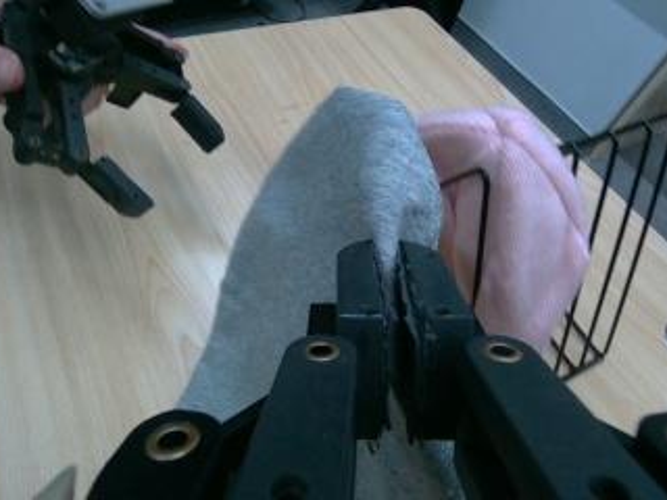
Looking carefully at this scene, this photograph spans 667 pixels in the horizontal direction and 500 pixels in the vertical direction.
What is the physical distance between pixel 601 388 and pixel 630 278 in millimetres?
95

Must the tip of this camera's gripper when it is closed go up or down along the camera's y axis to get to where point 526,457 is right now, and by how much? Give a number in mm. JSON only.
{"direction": "down", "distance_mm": 17}

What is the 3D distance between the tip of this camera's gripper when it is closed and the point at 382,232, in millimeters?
11

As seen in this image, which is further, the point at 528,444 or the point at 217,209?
the point at 217,209

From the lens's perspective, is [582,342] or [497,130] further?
[582,342]

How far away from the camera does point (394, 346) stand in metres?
0.089

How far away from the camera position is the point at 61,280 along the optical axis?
1.102 ft

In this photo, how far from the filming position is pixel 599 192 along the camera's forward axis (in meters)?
0.486

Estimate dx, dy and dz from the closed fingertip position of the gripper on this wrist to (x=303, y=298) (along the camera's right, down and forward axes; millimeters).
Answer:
(-22, 10, 38)

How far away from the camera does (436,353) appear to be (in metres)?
0.075

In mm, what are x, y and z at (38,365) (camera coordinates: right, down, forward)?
(-192, 76, 300)

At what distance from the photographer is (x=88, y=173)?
26.2 cm

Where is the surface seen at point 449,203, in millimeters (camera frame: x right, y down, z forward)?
(61, -25, 235)

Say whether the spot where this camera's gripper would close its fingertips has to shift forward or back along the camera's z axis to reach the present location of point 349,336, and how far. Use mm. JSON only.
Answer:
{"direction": "back", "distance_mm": 34}

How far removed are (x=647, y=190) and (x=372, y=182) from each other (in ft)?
5.379

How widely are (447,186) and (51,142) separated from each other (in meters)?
0.218

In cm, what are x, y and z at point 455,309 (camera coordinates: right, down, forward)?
(2.1, 1.0, 7.8)

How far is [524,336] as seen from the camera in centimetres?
23.6

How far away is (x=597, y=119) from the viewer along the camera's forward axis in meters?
1.393

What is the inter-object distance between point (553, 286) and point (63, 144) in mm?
276

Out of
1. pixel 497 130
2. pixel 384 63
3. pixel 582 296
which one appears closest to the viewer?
pixel 497 130

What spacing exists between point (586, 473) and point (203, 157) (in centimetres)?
42.3

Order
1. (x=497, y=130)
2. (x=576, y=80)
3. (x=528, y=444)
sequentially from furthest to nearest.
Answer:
(x=576, y=80)
(x=497, y=130)
(x=528, y=444)

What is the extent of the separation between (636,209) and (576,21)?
600 mm

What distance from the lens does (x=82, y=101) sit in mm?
274

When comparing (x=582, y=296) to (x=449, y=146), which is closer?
(x=449, y=146)

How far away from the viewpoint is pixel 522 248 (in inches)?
8.43
